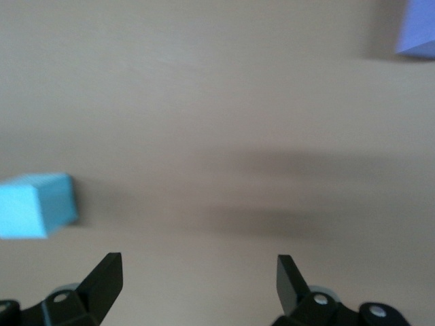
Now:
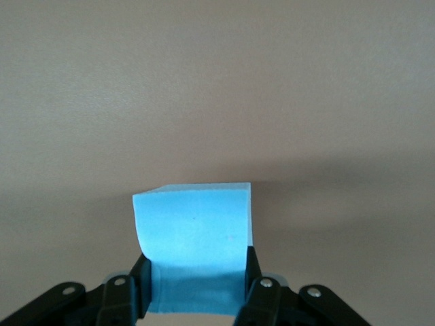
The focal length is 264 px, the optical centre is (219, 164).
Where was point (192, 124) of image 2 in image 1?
[397, 173]
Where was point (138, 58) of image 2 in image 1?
[376, 127]
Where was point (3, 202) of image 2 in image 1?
[260, 198]
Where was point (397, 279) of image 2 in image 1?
out of view
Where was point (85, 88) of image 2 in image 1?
[336, 139]
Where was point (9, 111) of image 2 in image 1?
[282, 144]
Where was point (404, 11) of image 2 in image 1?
out of view
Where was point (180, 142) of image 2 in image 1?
[386, 183]
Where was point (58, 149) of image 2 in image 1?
[306, 173]
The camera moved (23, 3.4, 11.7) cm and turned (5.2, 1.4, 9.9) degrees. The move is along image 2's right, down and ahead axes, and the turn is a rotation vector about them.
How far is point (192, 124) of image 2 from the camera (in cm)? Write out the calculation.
Same point in image 1: (397, 173)
Lens distortion: small
Corrected for the turn = (397, 173) rotated by (-5.2, -1.4, -9.9) degrees = (389, 167)
Parallax in x = 389 - 192 = 197 px
Pixels from centre = 389 - 219 = 170 px
Depth = (focal length × move right - pixels from centre × move ahead) / parallax = (264 × 23 - 170 × 11.7) / 197 = (6072 - 1989) / 197 = 4083 / 197 = 20.7 cm
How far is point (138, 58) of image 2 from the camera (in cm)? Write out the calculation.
Same point in image 1: (376, 127)
Lens distortion: small
Corrected for the turn = (376, 127) rotated by (-5.2, -1.4, -9.9) degrees = (359, 126)
Parallax in x = 359 - 138 = 221 px
Pixels from centre = 359 - 219 = 140 px
Depth = (focal length × move right - pixels from centre × move ahead) / parallax = (264 × 23 - 140 × 11.7) / 221 = (6072 - 1638) / 221 = 4434 / 221 = 20.1 cm
